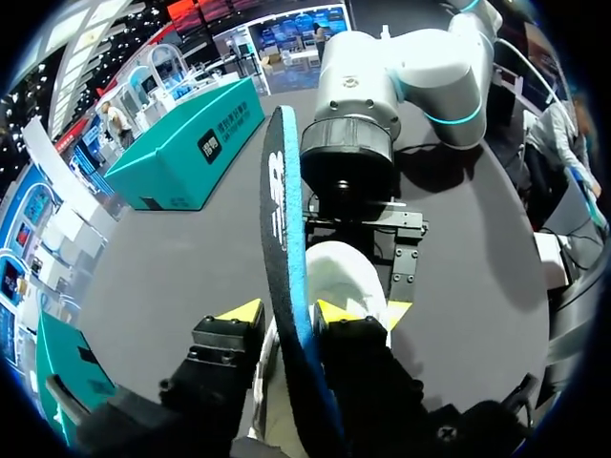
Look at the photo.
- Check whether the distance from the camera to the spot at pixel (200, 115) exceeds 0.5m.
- Nope
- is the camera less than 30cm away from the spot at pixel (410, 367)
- Yep
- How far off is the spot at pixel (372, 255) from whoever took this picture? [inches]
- Roughly 8.9in
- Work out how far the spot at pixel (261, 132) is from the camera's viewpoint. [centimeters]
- Roughly 47.8cm
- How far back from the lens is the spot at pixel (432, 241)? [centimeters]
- Roughly 21.4cm
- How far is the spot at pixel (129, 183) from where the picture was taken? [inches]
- Roughly 12.4in
